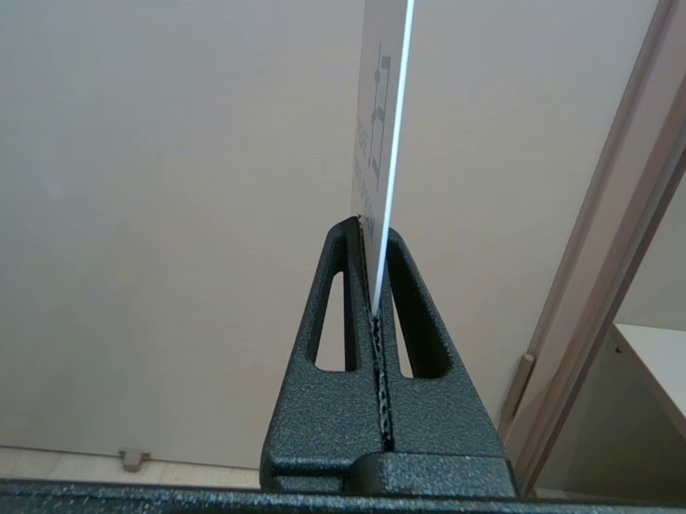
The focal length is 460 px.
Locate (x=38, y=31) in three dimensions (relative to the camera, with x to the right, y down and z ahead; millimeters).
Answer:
(-333, -248, 484)

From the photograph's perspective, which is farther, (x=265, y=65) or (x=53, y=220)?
(x=53, y=220)

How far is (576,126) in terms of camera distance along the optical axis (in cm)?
50.9

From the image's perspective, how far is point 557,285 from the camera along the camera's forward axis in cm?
60.7

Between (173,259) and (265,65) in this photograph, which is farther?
(173,259)

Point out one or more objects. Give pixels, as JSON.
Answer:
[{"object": "sign", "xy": [379, 122]}]

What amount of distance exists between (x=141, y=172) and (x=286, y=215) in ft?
0.612

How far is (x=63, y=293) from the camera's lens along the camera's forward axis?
2.149 feet

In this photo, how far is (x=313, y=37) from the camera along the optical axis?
18.78 inches

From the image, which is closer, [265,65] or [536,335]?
[265,65]

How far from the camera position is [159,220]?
58.9 cm

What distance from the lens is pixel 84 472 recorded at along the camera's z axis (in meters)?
0.785

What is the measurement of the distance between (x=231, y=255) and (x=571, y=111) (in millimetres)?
434

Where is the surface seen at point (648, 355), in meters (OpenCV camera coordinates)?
(0.349, 0.113, 0.545)

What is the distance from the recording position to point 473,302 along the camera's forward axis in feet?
2.059

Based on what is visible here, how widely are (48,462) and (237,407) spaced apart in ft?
1.227

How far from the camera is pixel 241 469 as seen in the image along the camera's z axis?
32.03 inches

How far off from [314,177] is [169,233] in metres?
0.210
